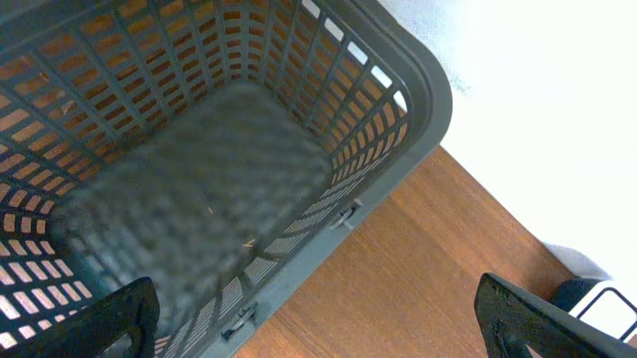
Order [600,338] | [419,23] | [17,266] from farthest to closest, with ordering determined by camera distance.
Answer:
[419,23], [17,266], [600,338]

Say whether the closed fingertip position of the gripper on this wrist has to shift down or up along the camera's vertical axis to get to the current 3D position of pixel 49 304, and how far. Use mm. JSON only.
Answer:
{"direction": "down", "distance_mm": 96}

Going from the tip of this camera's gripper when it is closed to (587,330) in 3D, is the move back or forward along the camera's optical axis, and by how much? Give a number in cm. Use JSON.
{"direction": "back", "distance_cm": 3.1}

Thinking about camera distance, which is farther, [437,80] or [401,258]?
[401,258]

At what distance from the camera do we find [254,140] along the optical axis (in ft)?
1.630

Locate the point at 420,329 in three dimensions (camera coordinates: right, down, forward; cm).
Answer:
(15.9, 23.7, 50.8)

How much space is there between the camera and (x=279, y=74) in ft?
1.508

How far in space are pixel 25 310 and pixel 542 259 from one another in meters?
0.740

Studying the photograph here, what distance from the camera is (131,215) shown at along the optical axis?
1.428 feet

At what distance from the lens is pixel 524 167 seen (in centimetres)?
51.3

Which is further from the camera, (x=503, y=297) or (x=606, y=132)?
(x=606, y=132)

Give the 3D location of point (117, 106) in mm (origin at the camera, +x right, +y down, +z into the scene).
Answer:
(-236, -85, 374)

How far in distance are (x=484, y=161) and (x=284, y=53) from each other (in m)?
0.388

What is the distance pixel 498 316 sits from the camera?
83 mm

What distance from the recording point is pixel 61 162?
0.372 m

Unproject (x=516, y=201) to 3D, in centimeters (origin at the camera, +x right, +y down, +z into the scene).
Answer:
(35.2, 3.9, 57.5)

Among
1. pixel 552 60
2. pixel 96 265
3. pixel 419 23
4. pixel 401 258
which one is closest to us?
pixel 552 60

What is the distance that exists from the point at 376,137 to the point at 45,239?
422 millimetres

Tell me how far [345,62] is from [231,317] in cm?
27.9

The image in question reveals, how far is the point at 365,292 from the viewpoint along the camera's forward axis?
0.506 metres

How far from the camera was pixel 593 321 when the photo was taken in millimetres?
495

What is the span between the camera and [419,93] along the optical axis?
295 mm

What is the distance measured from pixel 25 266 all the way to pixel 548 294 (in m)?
0.760

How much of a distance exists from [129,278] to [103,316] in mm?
408

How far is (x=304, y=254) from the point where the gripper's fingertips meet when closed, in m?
0.132

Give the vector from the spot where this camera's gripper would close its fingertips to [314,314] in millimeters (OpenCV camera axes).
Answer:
(-8, 169, 387)
